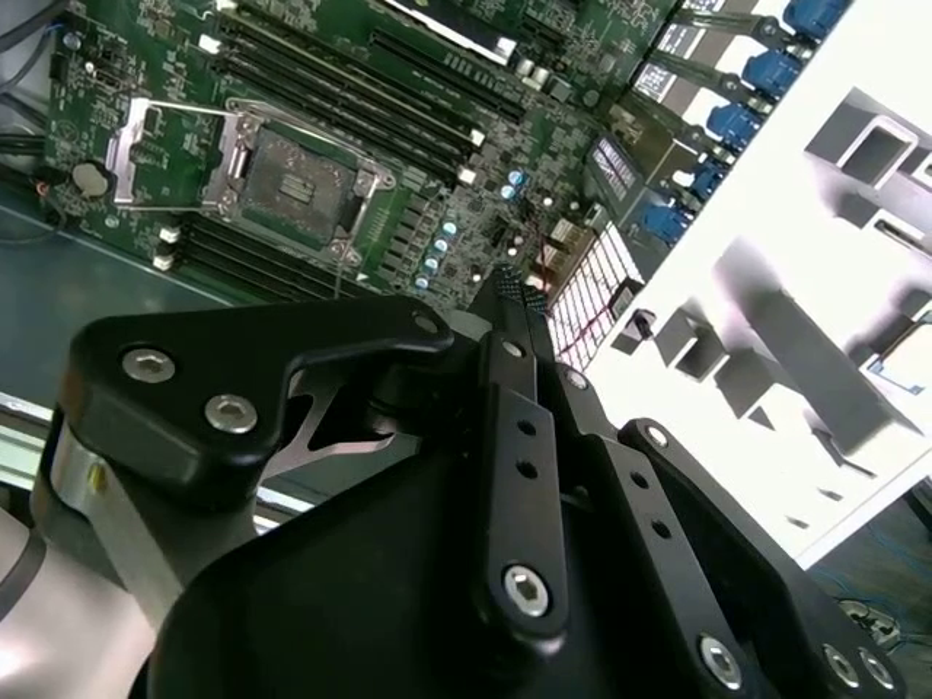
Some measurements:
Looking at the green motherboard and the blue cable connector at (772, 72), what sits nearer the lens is the blue cable connector.
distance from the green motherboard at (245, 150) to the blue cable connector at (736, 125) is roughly 26 centimeters
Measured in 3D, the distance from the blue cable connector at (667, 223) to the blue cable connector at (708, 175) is 2 centimeters.
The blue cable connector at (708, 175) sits 21 centimeters from the camera.
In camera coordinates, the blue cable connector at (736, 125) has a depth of 20 centimeters.
